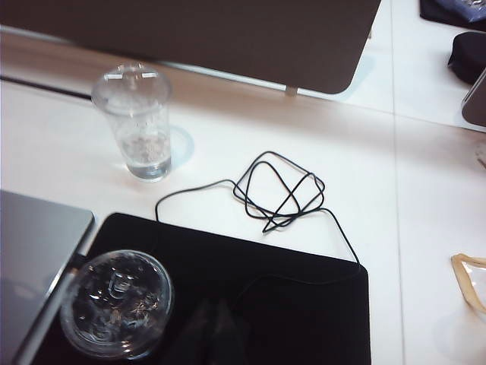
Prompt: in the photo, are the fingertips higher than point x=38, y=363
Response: Yes.

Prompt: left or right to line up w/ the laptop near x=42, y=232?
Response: Left.

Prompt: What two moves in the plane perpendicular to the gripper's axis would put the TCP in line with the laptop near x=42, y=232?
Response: Move 10.1 inches left and 8.0 inches down.

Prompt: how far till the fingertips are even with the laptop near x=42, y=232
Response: Close to 10.8 inches.

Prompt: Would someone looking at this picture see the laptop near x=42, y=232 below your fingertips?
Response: No.

